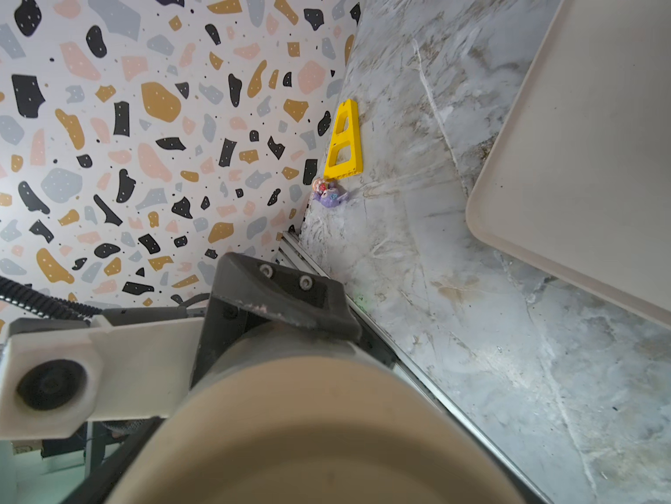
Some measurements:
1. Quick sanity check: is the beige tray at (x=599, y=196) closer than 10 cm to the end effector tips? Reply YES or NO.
NO.
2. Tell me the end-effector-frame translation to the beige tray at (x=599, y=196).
Right: 23.9 cm, up: 2.5 cm, forward: 17.4 cm.
